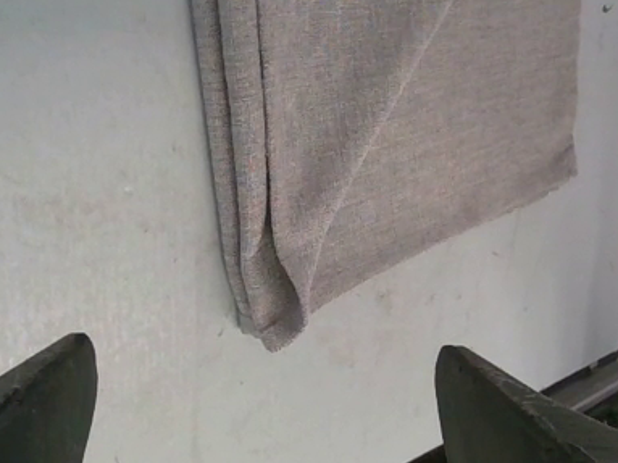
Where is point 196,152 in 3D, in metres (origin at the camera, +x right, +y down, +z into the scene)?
(-0.040, -0.027, 0.244)

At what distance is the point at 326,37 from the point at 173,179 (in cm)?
8.0

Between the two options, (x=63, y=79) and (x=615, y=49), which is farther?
(x=615, y=49)

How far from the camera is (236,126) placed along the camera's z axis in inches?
9.46

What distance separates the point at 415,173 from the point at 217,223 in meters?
0.111

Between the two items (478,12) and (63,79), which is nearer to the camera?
(63,79)

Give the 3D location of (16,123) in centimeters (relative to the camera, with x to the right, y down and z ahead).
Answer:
(-8.4, -3.1, 19.7)

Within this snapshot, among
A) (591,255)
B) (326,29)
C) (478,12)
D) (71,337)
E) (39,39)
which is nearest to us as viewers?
(71,337)

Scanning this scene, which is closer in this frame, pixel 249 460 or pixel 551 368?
pixel 249 460

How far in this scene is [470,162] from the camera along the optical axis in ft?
1.166

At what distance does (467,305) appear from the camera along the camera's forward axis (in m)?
0.393

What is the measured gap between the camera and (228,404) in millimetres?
280

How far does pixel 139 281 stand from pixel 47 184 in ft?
0.158

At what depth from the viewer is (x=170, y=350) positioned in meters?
0.254

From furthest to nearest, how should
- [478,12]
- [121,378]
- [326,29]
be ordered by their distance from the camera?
1. [478,12]
2. [326,29]
3. [121,378]

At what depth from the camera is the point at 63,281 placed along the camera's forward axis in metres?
0.217

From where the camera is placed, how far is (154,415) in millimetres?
254

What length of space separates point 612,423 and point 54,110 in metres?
0.518

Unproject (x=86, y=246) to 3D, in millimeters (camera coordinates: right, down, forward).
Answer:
(-72, 5, 220)

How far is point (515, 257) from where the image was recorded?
0.417m

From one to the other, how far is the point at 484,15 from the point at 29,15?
0.216m

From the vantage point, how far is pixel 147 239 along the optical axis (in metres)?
0.237

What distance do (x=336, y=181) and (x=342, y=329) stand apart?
0.079m
